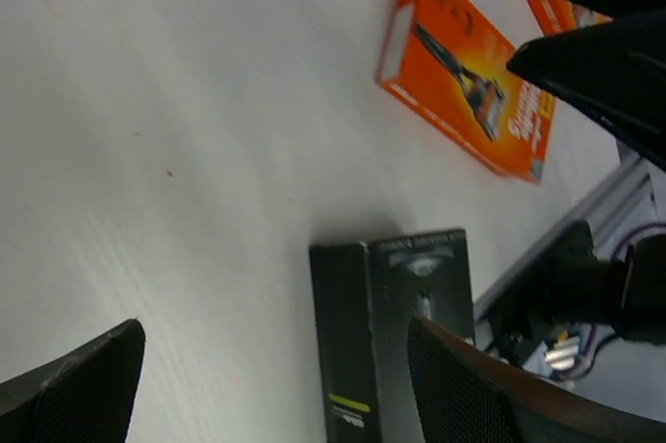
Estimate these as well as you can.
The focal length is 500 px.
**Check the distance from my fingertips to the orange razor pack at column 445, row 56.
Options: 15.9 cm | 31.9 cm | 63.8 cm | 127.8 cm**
31.9 cm

